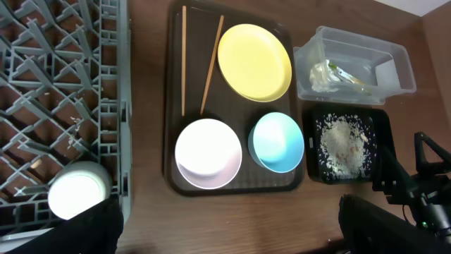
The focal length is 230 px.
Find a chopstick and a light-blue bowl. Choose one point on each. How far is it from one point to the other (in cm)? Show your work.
Chopstick: at (221, 20), depth: about 51.0 cm
Light-blue bowl: at (276, 138), depth: about 49.5 cm
Offset across the image: about 29.0 cm
Depth offset = 51.0 - 49.5 = 1.5 cm
Total distance = sqrt(offset across the image^2 + depth offset^2) = sqrt(29.0^2 + 1.5^2) = 29.0 cm
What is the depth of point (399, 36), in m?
0.80
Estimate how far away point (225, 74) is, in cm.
48.3
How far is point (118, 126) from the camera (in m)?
0.37
